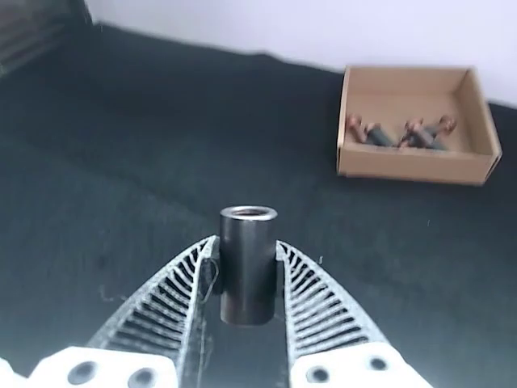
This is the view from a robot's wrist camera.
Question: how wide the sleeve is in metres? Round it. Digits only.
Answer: 0.02

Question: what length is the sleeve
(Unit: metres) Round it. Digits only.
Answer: 0.04

